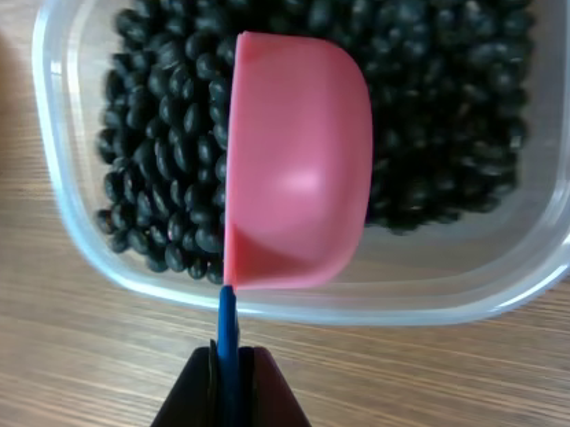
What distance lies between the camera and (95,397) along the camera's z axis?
27.4 centimetres

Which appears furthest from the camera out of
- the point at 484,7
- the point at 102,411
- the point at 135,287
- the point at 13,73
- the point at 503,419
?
the point at 102,411

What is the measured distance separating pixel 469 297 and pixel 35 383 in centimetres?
29.6

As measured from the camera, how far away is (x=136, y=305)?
0.809ft

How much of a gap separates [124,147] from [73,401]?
0.721 feet

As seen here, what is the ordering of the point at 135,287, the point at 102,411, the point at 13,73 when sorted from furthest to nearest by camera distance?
the point at 102,411, the point at 13,73, the point at 135,287

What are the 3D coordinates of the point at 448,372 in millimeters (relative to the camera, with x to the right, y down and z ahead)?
(69, 68, 200)

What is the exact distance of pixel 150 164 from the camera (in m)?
0.142

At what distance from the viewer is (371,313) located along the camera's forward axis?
129 mm

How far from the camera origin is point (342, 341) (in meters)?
0.212

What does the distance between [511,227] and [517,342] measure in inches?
1.89

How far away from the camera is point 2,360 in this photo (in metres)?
0.298

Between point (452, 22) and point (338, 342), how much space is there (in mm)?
143

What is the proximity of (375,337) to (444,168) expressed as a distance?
0.095m

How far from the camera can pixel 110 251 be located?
15.2cm

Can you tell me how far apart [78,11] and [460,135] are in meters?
0.127

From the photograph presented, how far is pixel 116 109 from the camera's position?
14.6cm

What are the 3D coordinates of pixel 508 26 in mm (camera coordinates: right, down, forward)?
(59, -50, 124)

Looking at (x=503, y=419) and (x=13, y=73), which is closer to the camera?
(x=503, y=419)

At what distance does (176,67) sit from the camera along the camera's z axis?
0.137 meters

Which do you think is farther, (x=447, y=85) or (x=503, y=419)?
(x=503, y=419)

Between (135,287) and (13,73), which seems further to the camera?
(13,73)

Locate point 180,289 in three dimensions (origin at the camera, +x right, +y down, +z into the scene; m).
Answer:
(-0.036, 0.026, 0.148)
